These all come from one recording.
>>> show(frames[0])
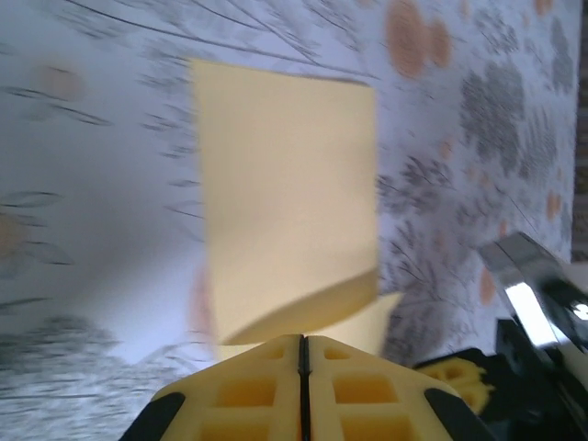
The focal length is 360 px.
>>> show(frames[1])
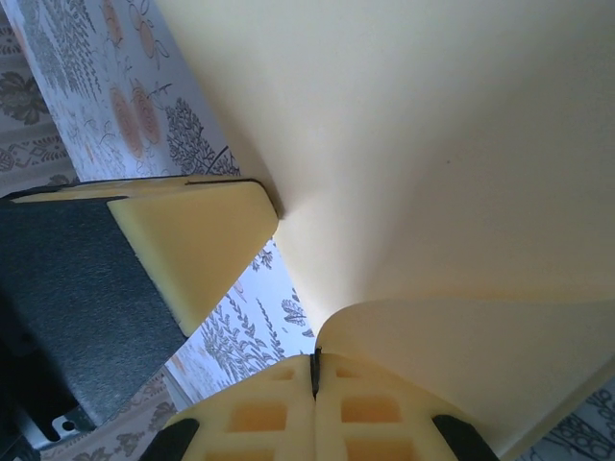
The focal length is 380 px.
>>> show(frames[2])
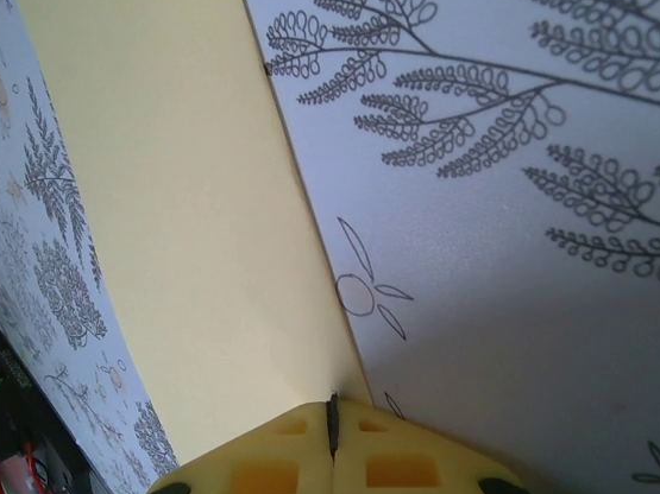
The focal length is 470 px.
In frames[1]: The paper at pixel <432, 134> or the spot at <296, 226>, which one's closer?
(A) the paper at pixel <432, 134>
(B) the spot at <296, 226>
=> (A)
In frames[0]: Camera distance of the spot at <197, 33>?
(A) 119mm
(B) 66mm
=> (A)
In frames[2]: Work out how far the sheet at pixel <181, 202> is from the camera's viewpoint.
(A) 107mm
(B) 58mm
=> (A)
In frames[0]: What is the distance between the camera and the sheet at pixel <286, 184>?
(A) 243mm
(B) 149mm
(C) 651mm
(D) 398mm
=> (B)
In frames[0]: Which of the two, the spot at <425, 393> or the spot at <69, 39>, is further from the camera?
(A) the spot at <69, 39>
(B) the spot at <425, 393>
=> (A)
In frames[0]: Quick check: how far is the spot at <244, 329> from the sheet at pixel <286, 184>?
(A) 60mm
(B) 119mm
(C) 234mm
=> (A)
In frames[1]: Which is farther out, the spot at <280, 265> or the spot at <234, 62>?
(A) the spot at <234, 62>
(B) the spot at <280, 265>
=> (B)
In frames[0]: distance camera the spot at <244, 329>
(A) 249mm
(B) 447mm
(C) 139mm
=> (C)
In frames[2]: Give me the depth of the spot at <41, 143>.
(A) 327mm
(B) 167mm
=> (B)
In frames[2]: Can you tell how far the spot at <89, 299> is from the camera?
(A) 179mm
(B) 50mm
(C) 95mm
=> (A)
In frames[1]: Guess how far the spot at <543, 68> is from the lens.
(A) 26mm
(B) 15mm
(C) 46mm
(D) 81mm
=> (C)
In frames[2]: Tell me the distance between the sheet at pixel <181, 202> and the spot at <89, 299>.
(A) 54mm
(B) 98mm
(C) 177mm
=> (B)
